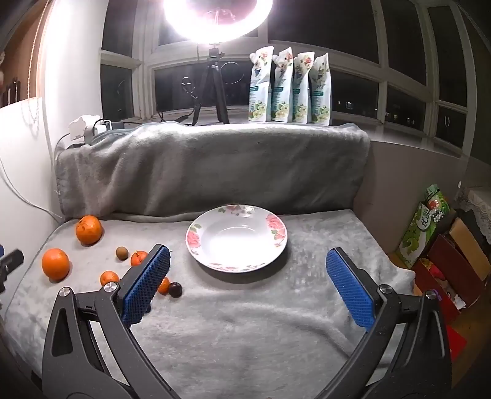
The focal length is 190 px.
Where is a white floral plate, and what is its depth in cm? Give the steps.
Location: (230, 238)
Edges: (186, 238), (287, 238)
Size in the image = 287 - 186 = 101 px
Real size: about 17.6 cm
Distance = focal length * real size / size in the image = 190 * 17.6 / 101 = 33.1 cm
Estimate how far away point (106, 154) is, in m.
0.321
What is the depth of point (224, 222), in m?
0.382
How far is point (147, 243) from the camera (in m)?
0.336
